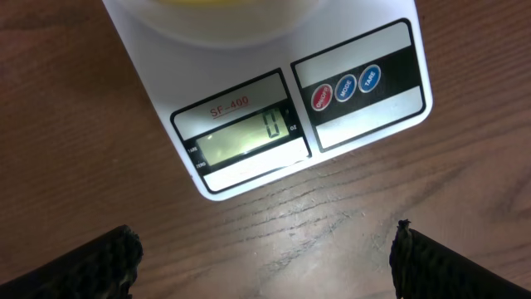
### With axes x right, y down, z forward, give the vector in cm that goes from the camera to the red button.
(3.2, -3.1, 15.3)

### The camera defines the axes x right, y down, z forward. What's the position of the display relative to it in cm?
(-0.3, -1.2, 15.7)

